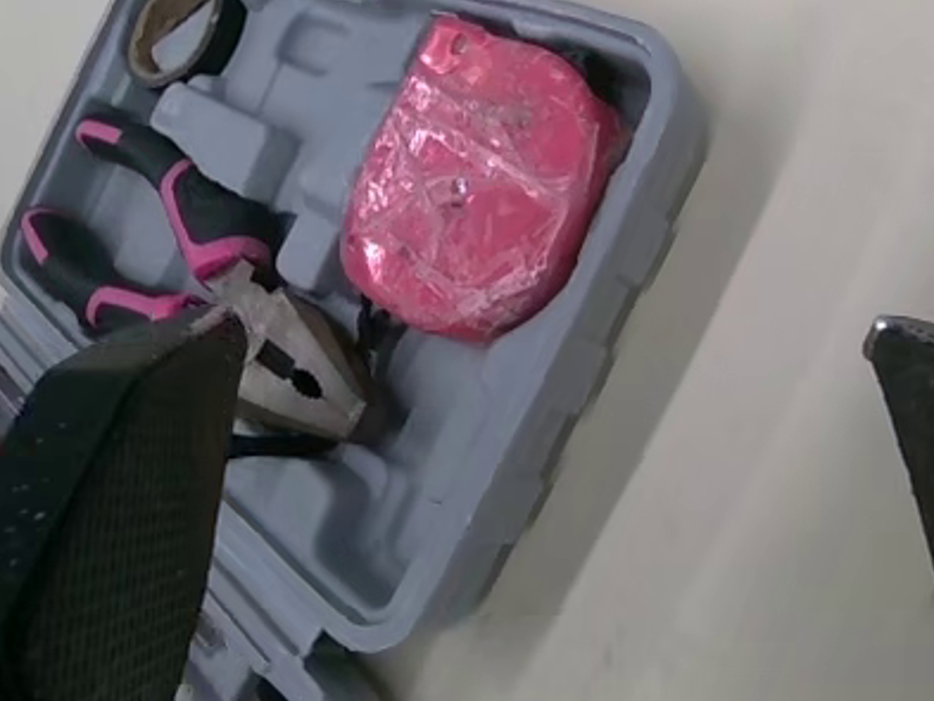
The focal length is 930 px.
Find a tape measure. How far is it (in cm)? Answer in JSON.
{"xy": [474, 184], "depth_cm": 17.7}
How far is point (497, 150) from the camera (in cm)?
17.6
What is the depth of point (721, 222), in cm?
17.0
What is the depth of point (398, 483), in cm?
19.0
